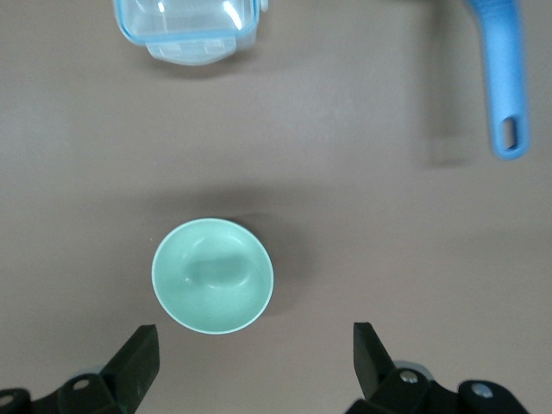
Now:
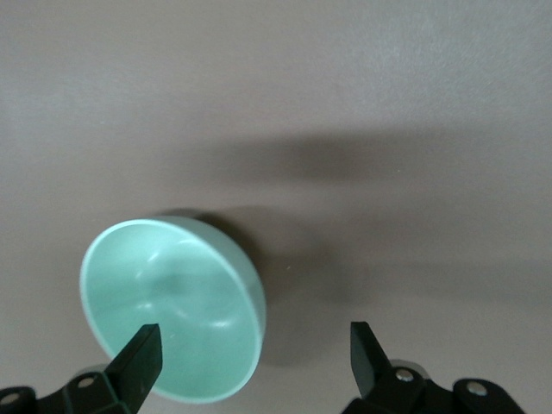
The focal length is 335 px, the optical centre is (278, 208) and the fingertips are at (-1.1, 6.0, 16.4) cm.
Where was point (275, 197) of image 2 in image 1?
[272, 207]
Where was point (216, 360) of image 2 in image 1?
[238, 305]
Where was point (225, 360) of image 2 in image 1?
[245, 303]
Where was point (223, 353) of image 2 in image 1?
[243, 300]
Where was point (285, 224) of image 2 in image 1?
[277, 222]
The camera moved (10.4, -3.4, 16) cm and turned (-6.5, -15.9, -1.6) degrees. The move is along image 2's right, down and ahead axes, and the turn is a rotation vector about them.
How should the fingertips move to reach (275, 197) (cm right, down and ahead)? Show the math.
In image 1: (272, 207)
Lens distortion: small
Without the rotation = (272, 207) rotated by (6.5, 15.9, 1.6) degrees = (368, 169)
Shift in x = 368 - 275 = 93 px
Pixels from centre = 368 - 278 = 90 px
Depth = (focal length * move right - pixels from centre * move ahead) / shift = (335 * 10.4 - 90 * 16) / 93 = (3484 - 1440) / 93 = 2044 / 93 = 22.0 cm
Right of the camera = (x - centre x) * depth / focal length = (275 - 278) * 22.0 / 335 = -0.2 cm
Down from the camera = (y - centre y) * depth / focal length = (197 - 208) * 22.0 / 335 = -0.7 cm
Offset = (right, down, depth) - fingertips = (-0.2, -0.7, 22.0) - (-1.1, 6.0, 16.4) = (0.9, -6.7, 5.6) cm
Between the fingers? no
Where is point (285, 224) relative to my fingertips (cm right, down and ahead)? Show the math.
In image 1: (277, 222)
Lens distortion: small
Without the rotation = (277, 222) rotated by (6.5, 15.9, 1.6) degrees = (373, 185)
Shift in x = 373 - 285 = 88 px
Pixels from centre = 373 - 278 = 95 px
Depth = (focal length * move right - pixels from centre * move ahead) / shift = (335 * 10.4 - 95 * 16) / 88 = (3484 - 1520) / 88 = 1964 / 88 = 22.3 cm
Right of the camera = (x - centre x) * depth / focal length = (285 - 278) * 22.3 / 335 = 0.5 cm
Down from the camera = (y - centre y) * depth / focal length = (224 - 208) * 22.3 / 335 = 1.1 cm
Offset = (right, down, depth) - fingertips = (0.5, 1.1, 22.3) - (-1.1, 6.0, 16.4) = (1.6, -4.9, 5.9) cm
Between the fingers? no
